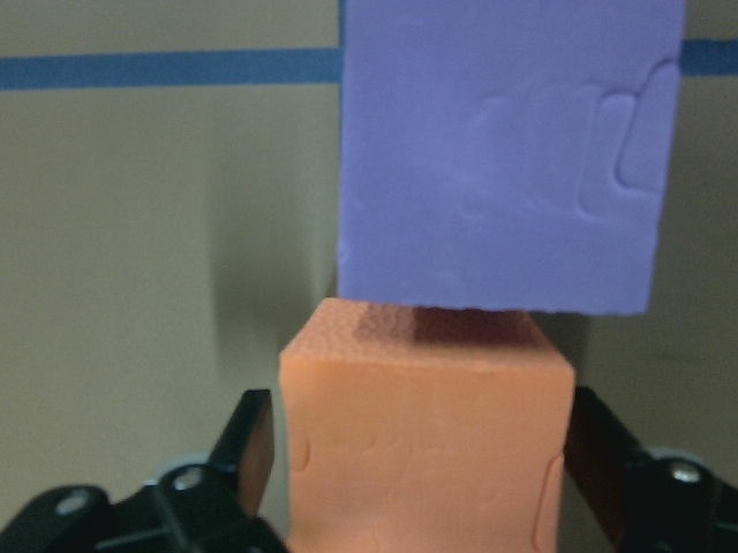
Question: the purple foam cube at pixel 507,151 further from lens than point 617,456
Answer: no

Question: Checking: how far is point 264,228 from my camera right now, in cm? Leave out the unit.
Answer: 16

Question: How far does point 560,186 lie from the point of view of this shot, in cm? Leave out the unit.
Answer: 10

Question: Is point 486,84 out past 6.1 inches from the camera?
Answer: no

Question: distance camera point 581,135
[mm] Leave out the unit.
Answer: 95

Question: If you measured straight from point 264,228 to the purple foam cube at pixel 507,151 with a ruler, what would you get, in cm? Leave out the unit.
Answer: 9

